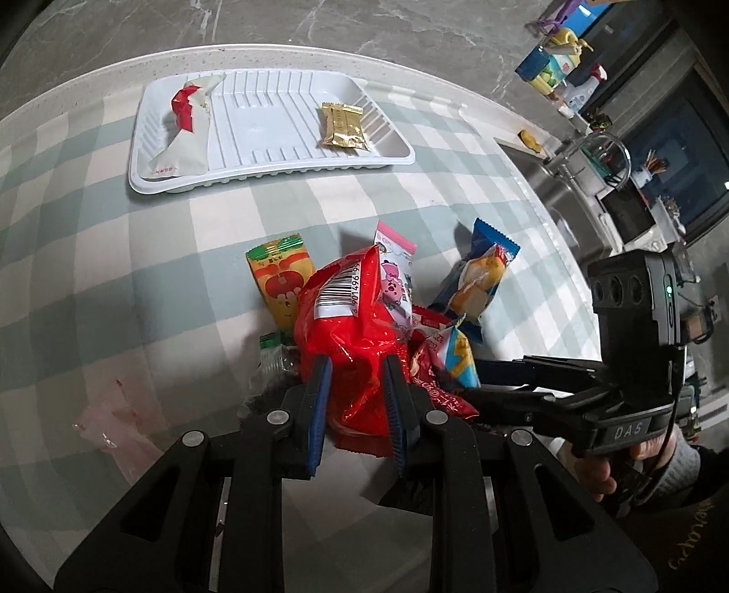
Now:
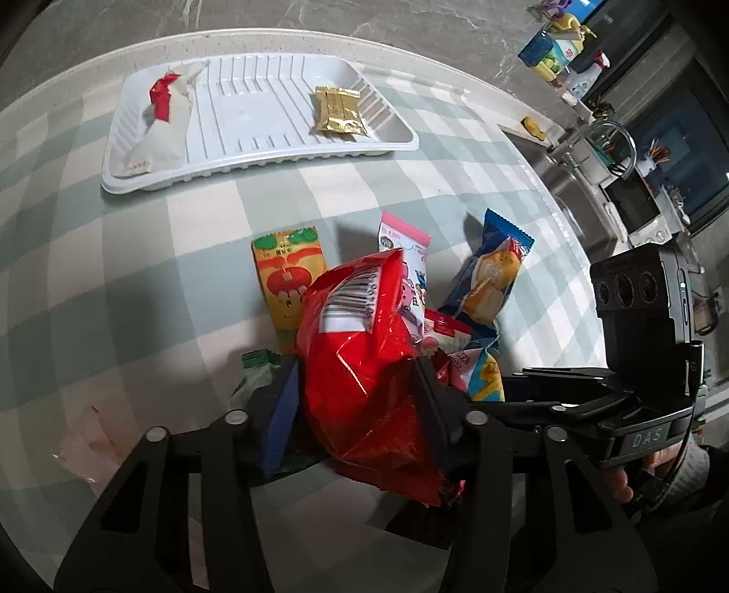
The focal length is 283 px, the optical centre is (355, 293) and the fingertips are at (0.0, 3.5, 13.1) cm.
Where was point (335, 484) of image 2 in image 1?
[332, 458]
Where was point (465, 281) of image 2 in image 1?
[453, 283]
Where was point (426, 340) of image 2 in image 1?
[415, 331]
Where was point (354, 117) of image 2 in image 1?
[357, 132]
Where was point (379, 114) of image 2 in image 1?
[379, 129]
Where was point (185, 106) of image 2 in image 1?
[205, 117]
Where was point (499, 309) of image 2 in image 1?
[483, 308]
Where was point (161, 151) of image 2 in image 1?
[188, 159]
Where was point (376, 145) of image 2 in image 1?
[376, 159]
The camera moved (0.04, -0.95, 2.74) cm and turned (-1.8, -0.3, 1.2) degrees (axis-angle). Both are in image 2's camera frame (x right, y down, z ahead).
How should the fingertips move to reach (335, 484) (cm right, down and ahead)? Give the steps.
Match in image 1: (332, 458)
Lens distortion: too large to triangulate
Estimated depth ≈ 13.5 cm
Right of the camera ≈ -1.2 cm
Down from the camera ≈ 11.0 cm
From the fingertips = (right, down, depth) - fingertips = (-1.2, 11.0, 13.5) - (0.0, 3.5, 13.1) = (-1.2, 7.5, 0.4) cm
Between the fingers? no
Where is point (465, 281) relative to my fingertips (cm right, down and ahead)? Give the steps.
Match in image 1: (453, 283)
Lens distortion: too large to triangulate
Estimated depth ≈ 21.7 cm
Right of the camera ≈ 8.9 cm
Down from the camera ≈ -0.9 cm
From the fingertips = (right, down, depth) - fingertips = (8.9, -0.9, 21.7) - (0.0, 3.5, 13.1) = (8.9, -4.4, 8.6) cm
Between the fingers? no
